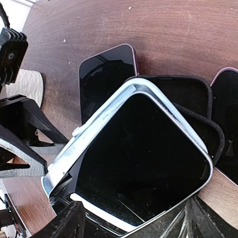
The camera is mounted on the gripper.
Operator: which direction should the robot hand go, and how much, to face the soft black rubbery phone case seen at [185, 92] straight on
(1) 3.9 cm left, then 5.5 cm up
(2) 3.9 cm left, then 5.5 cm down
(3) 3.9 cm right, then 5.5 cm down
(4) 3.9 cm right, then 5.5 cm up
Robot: (4) 3.9 cm right, then 5.5 cm up
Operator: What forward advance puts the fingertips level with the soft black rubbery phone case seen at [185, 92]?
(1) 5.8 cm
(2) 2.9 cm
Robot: (1) 5.8 cm
